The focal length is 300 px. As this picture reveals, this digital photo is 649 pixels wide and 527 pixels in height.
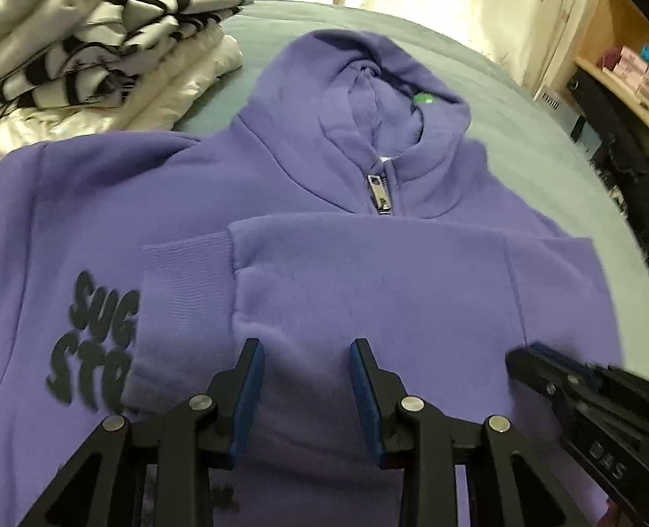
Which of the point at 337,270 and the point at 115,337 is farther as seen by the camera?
the point at 337,270

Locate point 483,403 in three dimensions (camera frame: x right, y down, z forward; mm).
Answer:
(88, 74, 131)

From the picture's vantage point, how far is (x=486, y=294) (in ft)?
0.56

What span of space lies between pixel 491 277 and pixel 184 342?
18.7 cm

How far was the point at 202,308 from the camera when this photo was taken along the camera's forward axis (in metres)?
0.13

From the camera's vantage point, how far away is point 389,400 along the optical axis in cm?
7.9

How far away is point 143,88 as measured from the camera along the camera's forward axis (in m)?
0.16

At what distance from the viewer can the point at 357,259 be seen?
16.0 centimetres

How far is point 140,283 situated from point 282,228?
8.2cm

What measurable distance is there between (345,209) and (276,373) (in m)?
0.11

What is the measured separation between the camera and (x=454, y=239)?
0.19 m

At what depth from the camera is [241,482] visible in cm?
9.4

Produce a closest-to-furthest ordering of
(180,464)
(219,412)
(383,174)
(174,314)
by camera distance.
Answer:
1. (180,464)
2. (219,412)
3. (174,314)
4. (383,174)

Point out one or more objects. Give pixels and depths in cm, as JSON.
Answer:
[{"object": "black lettering", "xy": [97, 335], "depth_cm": 11.0}, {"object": "grey-blue bed", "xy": [521, 140], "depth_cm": 35.8}]

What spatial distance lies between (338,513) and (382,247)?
0.457 feet

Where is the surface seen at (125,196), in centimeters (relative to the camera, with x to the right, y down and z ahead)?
(-11.7, -4.1, 14.4)

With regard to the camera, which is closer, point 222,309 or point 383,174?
point 222,309

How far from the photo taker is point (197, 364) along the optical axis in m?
0.11
